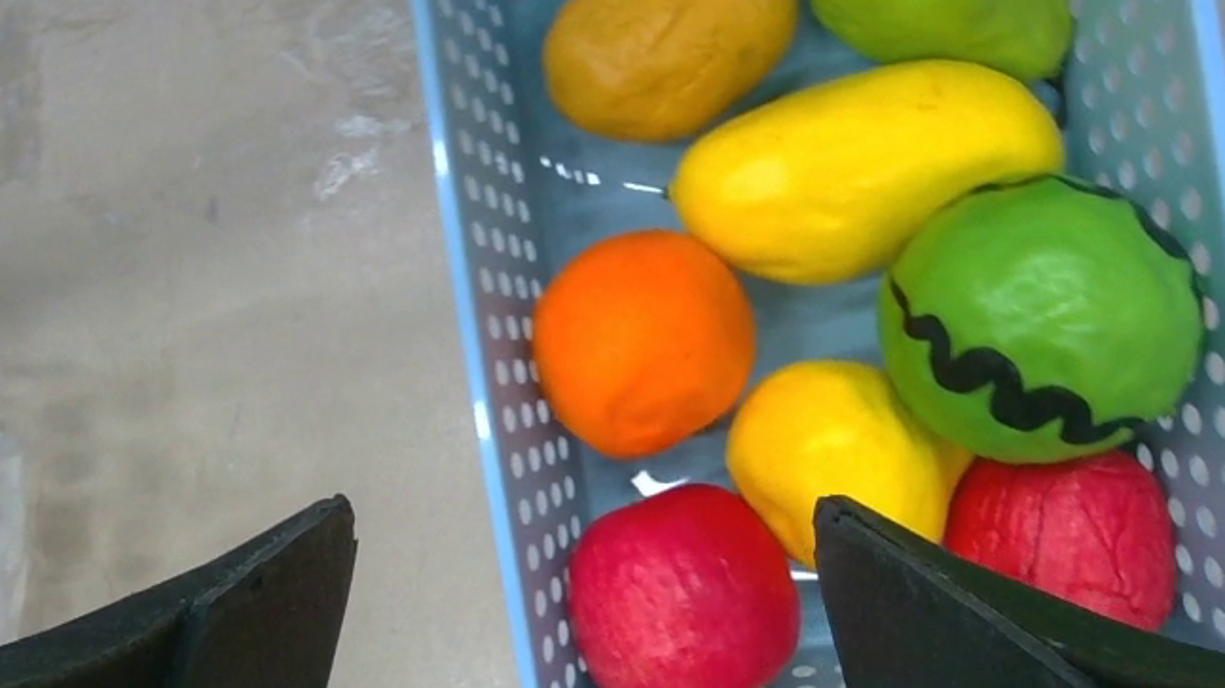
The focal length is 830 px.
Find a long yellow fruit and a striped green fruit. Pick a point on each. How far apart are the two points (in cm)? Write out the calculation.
Long yellow fruit: pixel (865, 169), depth ≈ 24.9 cm
Striped green fruit: pixel (1040, 311), depth ≈ 20.1 cm
Gap across the image ≈ 5.5 cm
Depth gap = 24.9 - 20.1 = 4.8 cm
Straight-line distance = sqrt(gap across the image^2 + depth gap^2) = sqrt(5.5^2 + 4.8^2) = 7.3 cm
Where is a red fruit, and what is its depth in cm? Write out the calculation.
Location: (681, 596)
Edge pixels: (576, 649), (789, 559)
Size in the image = sqrt((789 - 576)^2 + (649 - 559)^2) = 231 px
Physical size ≈ 7.4 cm
Distance = focal length * physical size / size in the image = 830 * 7.4 / 231 = 26.6 cm
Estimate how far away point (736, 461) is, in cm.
26.6
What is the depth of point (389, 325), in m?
0.345
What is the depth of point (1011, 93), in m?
0.246
